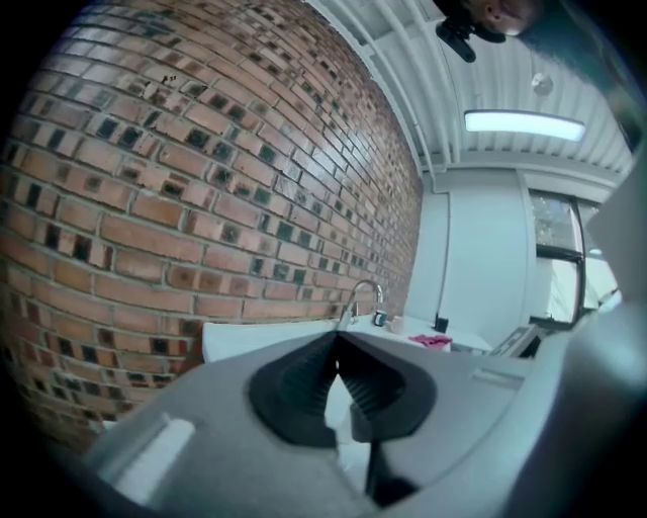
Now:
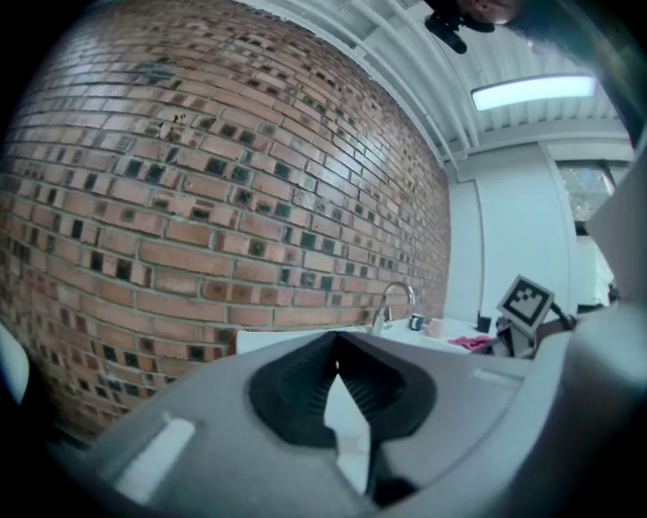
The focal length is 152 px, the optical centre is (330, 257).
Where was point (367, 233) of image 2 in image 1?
[343, 230]
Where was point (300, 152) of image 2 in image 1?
[289, 138]
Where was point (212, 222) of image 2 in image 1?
[185, 200]
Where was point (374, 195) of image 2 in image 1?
[355, 194]
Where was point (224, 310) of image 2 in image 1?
[191, 299]
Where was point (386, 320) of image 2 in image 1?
[353, 315]
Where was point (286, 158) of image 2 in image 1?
[274, 141]
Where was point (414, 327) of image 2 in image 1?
[378, 323]
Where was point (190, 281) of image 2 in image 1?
[154, 266]
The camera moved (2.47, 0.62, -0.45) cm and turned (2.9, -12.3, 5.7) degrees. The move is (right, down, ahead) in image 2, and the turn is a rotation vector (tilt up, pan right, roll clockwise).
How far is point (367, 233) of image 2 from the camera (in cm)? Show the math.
Match in image 1: (343, 230)
Lens distortion: small
Corrected for the turn = (343, 230) rotated by (-2.9, 12.3, -5.7) degrees = (374, 234)
Parallax in x = 374 - 367 = 7 px, too small to triangulate
Estimated depth ~ 61.5 cm
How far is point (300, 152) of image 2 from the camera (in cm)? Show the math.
Match in image 1: (289, 138)
Lens distortion: too large to triangulate
Estimated depth ~ 43.3 cm
